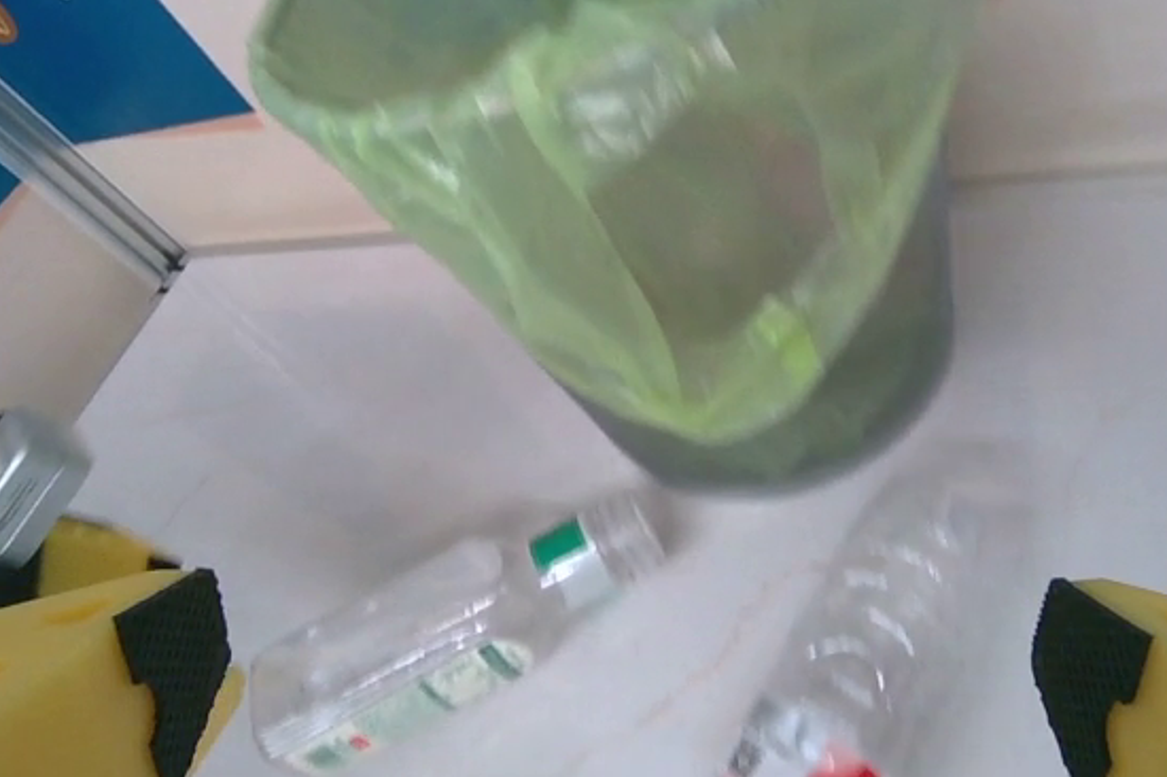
How big is the white-capped bottle at pixel (474, 616) along its longest side?
20.2cm
i need the depth for the white-capped bottle at pixel (474, 616)
38.3cm
Hey, how wide's the white-capped bottle at pixel (474, 616)?
6.9cm
